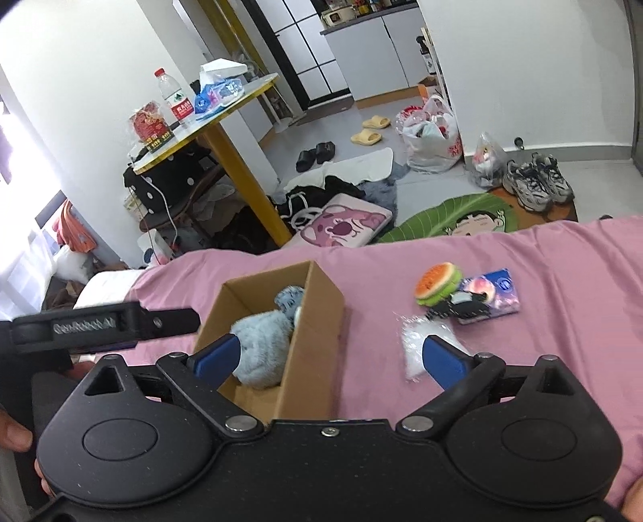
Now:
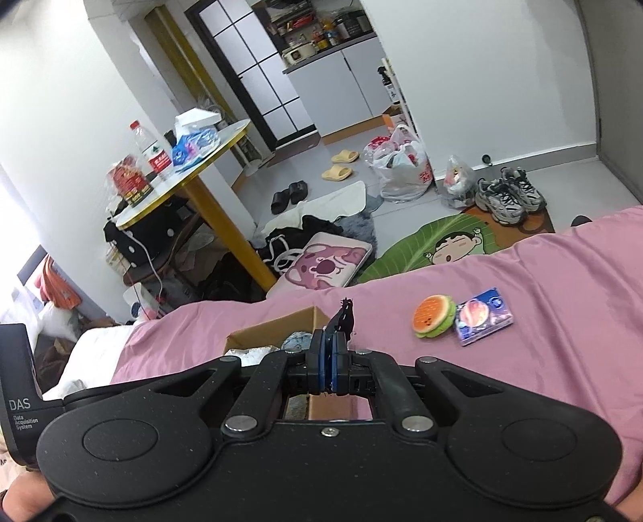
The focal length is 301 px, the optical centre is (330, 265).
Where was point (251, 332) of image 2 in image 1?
[247, 281]
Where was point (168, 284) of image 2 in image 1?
[183, 232]
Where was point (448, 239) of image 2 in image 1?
[470, 217]
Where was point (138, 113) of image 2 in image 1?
[166, 62]
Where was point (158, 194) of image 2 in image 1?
[177, 140]
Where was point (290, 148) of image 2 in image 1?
[322, 109]
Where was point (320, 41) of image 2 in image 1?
[360, 6]
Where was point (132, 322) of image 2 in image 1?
[143, 267]
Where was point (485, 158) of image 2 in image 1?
[518, 140]
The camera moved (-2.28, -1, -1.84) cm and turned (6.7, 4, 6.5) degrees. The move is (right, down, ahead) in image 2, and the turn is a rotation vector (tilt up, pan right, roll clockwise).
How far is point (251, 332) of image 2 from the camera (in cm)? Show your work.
Same point in image 1: (247, 281)
Lens distortion: small
Corrected for the turn = (247, 281) rotated by (-6.7, -4, -6.5) degrees = (227, 328)
Shift in x = 227 − 251 = -24 px
Pixels from centre = 227 − 330 = -103 px
Depth = (focal length × move right − pixels from centre × move ahead) ÷ shift = (301 × (-2.28) − (-103) × (-1.84)) ÷ (-24) = (-686.28 − 189.52) ÷ (-24) = -875.8 ÷ (-24) = 36.5 cm
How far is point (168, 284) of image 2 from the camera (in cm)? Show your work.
Same point in image 1: (183, 232)
Lens distortion: too large to triangulate
Estimated depth ≈ 117.3 cm
